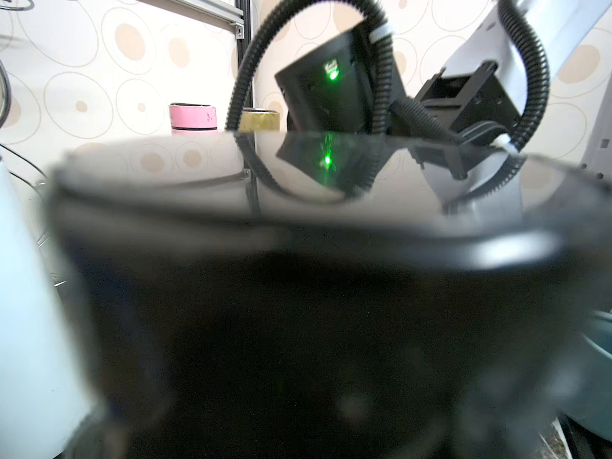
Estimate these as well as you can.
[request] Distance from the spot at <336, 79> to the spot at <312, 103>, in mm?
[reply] about 17 mm
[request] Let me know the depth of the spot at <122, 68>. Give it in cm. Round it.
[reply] about 52 cm
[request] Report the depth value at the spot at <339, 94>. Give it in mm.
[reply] about 142 mm
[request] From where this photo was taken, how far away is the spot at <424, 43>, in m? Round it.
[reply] about 0.56 m
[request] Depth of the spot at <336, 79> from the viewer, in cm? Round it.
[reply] about 14 cm
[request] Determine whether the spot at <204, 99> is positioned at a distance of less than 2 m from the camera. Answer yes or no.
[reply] yes
